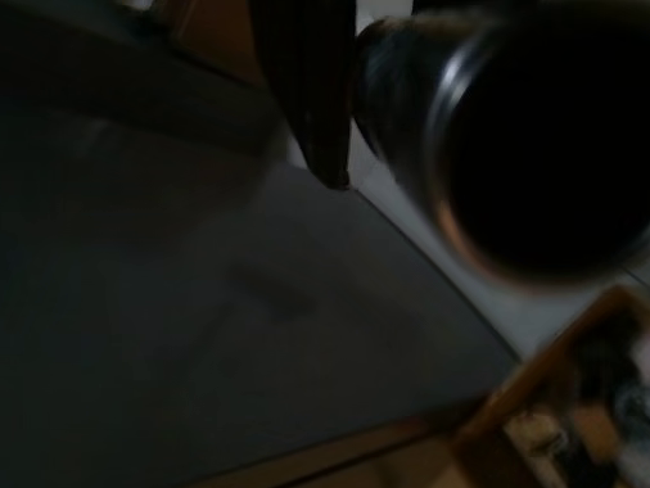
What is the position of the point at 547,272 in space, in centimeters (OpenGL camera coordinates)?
(3.0, -0.4, -6.9)

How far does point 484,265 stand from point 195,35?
93.6 cm

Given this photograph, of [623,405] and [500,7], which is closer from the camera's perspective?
[500,7]

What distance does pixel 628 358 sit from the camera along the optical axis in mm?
522

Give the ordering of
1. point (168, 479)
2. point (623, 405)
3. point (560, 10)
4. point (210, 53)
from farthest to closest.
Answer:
point (210, 53), point (623, 405), point (168, 479), point (560, 10)

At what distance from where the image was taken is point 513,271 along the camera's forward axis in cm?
6.8

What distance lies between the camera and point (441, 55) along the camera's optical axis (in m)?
0.064

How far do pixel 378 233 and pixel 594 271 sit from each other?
724 mm

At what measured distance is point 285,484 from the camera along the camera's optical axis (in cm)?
36.3

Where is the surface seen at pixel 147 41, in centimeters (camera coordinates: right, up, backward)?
(-30.7, 34.9, -87.3)

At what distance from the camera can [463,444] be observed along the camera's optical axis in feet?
1.959

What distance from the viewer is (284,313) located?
0.462 meters

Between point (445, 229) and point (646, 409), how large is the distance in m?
0.559

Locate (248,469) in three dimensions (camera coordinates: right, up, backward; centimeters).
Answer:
(-4.7, -13.7, -31.0)

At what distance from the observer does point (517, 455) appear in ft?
2.061

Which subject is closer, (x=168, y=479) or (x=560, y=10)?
(x=560, y=10)

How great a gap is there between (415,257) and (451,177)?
73.4 cm

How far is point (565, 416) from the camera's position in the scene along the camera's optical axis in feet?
1.842

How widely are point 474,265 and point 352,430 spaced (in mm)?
340

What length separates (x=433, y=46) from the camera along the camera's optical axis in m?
0.068

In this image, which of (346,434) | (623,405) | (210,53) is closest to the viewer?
(346,434)
